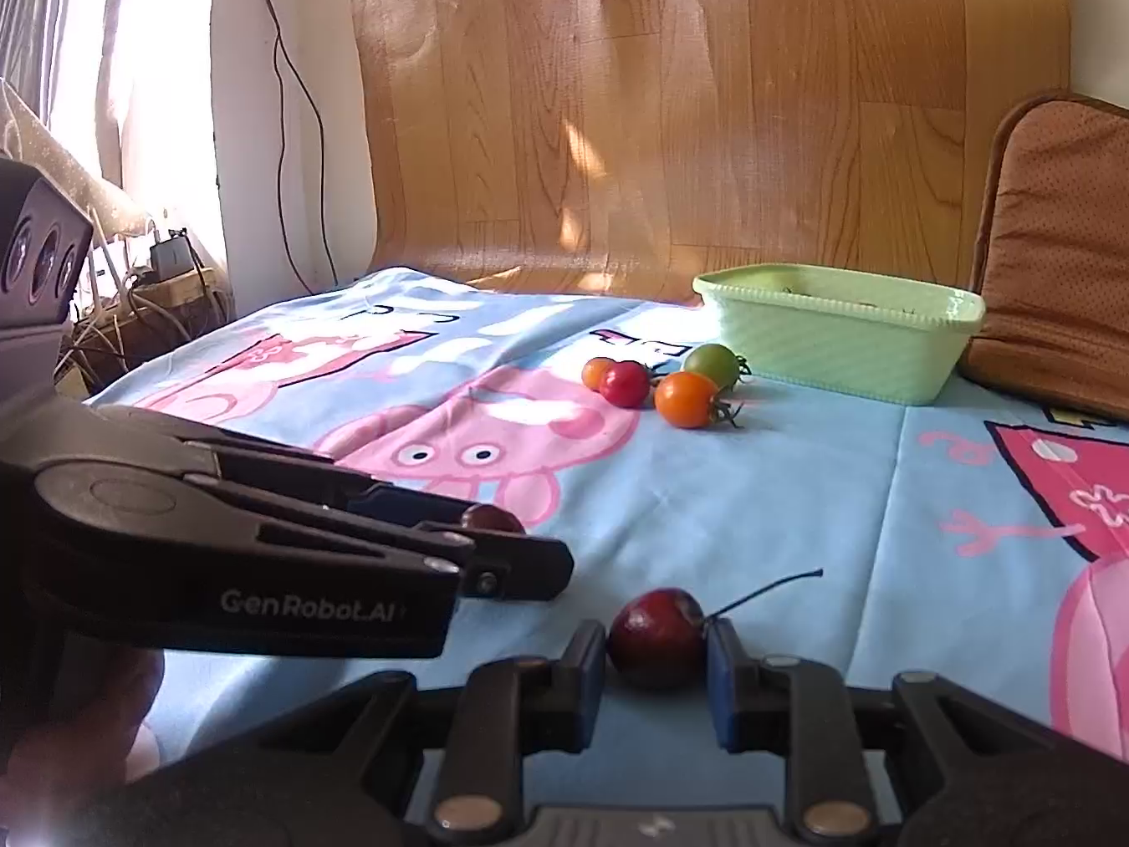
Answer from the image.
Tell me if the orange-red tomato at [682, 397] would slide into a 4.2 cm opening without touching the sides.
Yes.
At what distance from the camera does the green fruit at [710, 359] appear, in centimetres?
Roughly 32 cm.
